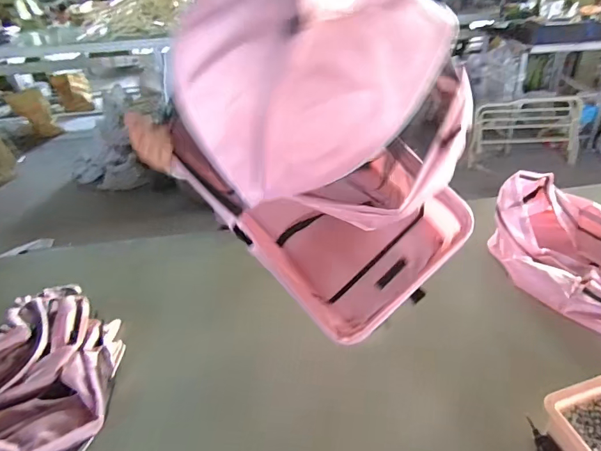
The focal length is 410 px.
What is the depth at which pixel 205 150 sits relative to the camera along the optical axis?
2.285 ft

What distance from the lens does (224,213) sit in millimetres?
756

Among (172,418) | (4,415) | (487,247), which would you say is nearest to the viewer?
(4,415)

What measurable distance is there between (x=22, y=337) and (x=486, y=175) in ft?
6.639

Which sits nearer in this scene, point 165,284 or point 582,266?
point 582,266

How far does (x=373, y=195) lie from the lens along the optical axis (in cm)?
67.8

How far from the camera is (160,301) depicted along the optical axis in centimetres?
134.4

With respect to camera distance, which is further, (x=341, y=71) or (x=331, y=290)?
(x=331, y=290)

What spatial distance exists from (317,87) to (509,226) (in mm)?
712

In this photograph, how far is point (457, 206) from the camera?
699 millimetres

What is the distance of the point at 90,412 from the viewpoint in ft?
2.518

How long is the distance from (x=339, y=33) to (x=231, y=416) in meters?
0.794

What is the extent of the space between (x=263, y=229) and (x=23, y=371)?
1.703 ft

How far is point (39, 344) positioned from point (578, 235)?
1.333 m

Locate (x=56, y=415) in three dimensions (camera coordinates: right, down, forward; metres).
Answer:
(-0.420, 0.331, 0.767)

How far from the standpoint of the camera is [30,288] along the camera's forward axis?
3.895 ft

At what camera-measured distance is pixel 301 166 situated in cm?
65.1

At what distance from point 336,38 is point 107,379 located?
2.479 feet

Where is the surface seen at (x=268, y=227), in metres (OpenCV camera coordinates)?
(-0.068, 0.004, 0.951)

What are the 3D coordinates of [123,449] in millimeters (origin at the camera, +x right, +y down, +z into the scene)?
(-329, 423, 817)

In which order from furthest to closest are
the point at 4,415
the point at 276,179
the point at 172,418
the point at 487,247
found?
the point at 487,247 > the point at 172,418 > the point at 4,415 > the point at 276,179

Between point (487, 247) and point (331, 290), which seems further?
point (487, 247)

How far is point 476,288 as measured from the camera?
3.729ft
